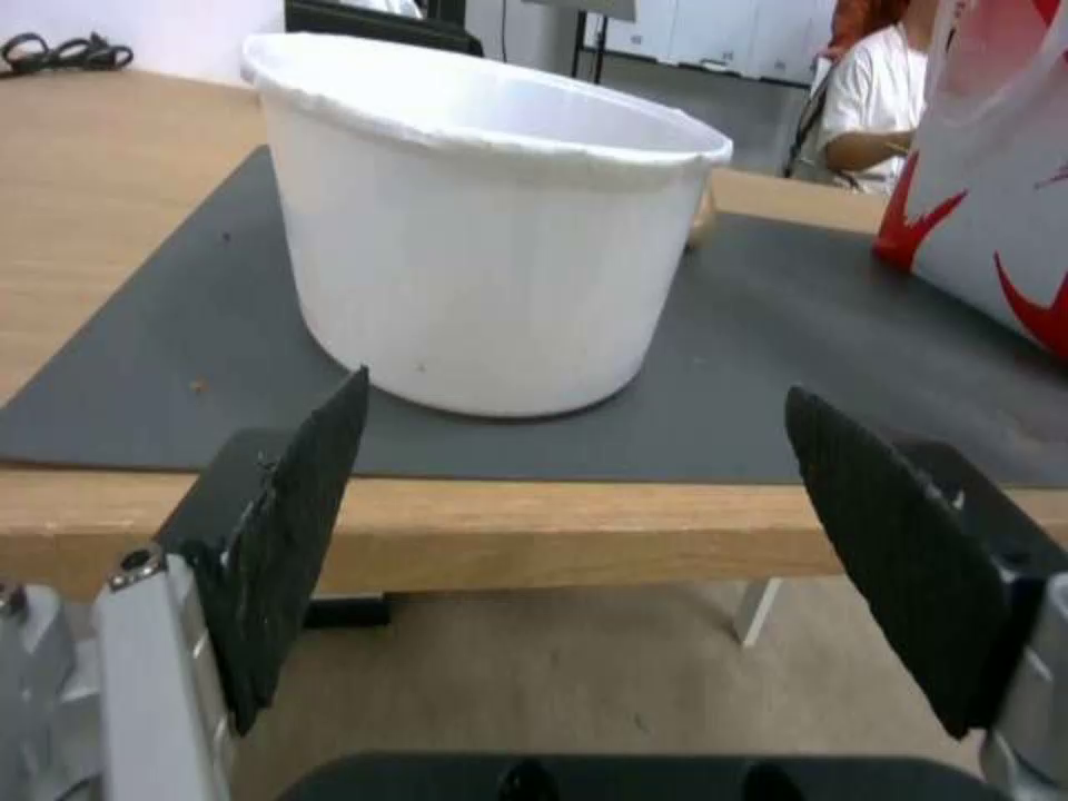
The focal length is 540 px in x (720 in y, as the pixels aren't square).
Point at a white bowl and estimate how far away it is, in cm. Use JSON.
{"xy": [487, 213], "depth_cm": 19.5}
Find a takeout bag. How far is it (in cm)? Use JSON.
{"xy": [977, 213], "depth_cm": 45.1}
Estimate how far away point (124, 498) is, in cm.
18.7
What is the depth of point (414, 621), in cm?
113.8
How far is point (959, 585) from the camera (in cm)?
8.2
